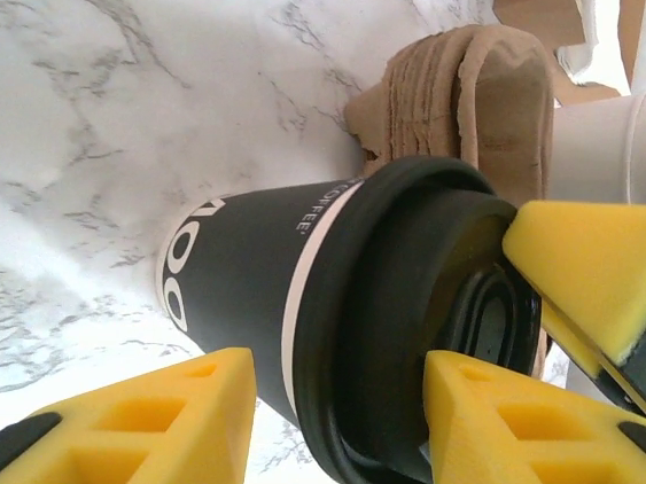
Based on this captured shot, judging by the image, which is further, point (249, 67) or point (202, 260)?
point (249, 67)

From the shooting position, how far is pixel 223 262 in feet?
0.422

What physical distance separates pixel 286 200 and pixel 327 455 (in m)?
0.068

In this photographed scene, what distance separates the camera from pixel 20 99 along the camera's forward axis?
5.46 inches

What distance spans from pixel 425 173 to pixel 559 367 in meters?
0.568

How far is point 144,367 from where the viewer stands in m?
0.177

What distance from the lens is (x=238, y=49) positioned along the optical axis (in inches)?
7.47

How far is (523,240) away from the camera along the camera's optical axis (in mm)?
107

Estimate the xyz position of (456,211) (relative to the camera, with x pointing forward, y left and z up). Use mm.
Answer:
(96, -29, 7)

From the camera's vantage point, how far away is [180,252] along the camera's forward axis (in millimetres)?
157

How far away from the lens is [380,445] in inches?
3.62

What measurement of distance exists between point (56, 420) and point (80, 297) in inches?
4.14

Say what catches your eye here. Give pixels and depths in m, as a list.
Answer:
- takeout coffee [266,294]: 0.107 m

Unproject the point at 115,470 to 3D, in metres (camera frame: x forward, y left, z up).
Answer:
(0.060, 0.028, -0.030)

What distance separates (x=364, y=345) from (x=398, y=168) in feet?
0.133

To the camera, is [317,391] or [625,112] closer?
[317,391]

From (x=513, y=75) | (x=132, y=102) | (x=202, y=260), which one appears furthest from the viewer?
(x=513, y=75)

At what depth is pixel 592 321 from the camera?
90 mm
